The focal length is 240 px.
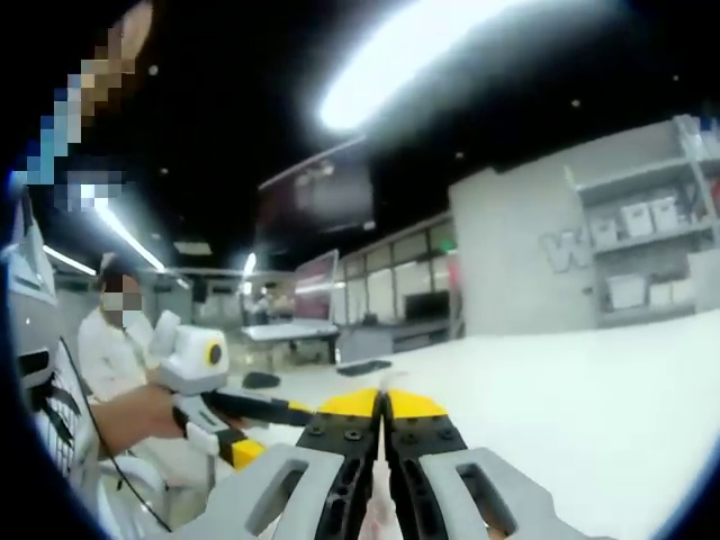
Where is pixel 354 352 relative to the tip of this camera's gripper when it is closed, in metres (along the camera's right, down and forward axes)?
(-0.253, 0.786, 2.532)

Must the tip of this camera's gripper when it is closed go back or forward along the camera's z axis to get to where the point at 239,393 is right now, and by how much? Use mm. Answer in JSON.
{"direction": "forward", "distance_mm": 83}

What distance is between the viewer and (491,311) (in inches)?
106.12

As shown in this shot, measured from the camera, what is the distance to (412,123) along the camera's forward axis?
2082 mm

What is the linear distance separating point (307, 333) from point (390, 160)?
8.608 ft

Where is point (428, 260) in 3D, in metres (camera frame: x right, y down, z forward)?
(0.926, -0.345, 4.165)

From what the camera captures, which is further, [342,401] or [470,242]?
[470,242]

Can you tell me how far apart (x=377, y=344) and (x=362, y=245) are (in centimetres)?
327.2

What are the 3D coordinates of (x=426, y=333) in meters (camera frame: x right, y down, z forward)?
(0.574, 0.605, 2.601)

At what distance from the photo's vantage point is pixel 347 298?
5.536 m

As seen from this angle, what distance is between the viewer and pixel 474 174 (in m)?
2.956

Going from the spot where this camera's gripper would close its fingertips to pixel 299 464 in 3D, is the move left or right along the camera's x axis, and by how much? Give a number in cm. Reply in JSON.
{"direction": "left", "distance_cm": 3.2}

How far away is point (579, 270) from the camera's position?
6.378 feet

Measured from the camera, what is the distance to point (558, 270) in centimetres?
215.3

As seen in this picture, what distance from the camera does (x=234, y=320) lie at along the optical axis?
4320 mm

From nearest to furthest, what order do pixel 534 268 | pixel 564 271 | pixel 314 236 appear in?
pixel 314 236 < pixel 564 271 < pixel 534 268

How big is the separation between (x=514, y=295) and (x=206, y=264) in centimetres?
563.5

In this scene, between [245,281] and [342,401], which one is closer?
[342,401]

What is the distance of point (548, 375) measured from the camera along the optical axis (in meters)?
0.395

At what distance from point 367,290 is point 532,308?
3457 mm

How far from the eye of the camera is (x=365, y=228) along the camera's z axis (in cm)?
70.1

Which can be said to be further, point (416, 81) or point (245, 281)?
point (245, 281)

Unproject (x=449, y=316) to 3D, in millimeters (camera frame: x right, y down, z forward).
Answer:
(943, 473, 2941)

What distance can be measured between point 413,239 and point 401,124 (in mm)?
2517

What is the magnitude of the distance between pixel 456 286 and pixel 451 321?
0.451m

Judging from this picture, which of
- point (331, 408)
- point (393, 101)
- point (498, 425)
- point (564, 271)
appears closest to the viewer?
point (331, 408)

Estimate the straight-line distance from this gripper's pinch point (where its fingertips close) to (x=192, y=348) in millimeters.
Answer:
184
